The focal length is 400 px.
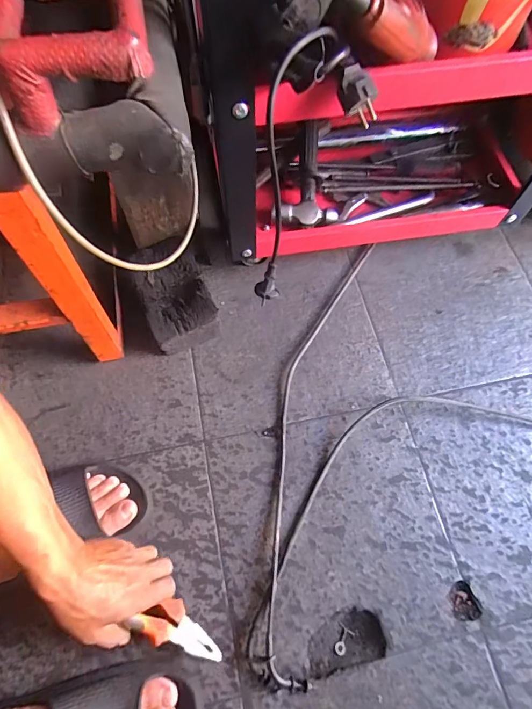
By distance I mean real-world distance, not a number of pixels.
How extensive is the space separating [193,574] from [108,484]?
0.527ft

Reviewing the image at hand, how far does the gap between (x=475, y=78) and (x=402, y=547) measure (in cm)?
56.2

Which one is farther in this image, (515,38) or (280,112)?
(515,38)

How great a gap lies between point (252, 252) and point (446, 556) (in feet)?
1.668

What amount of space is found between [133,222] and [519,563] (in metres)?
0.720

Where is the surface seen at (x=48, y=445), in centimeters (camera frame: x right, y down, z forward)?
(-31.3, 13.0, 57.3)

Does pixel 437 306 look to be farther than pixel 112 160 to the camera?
Yes

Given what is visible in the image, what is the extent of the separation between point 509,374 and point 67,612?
66.1 cm

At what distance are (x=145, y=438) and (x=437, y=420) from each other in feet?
1.424

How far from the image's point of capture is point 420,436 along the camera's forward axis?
591 mm

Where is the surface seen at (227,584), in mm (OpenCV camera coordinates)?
(-50, 293, 508)

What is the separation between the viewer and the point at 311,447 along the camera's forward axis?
0.579 metres

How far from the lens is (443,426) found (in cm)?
59.6

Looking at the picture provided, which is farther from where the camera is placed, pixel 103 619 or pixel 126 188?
pixel 126 188

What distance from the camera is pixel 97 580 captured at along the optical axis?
40.3 centimetres

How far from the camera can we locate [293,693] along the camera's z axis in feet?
1.520

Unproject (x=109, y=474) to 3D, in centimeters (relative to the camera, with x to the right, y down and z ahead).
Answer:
(-21.2, 16.2, 54.1)

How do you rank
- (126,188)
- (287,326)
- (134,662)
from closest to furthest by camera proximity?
(134,662) < (126,188) < (287,326)

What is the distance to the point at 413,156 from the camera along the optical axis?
0.697m

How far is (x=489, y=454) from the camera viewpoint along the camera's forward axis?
1.902ft

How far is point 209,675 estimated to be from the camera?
0.470 metres

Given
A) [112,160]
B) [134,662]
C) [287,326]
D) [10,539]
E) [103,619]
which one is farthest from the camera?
[287,326]

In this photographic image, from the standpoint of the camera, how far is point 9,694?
457mm
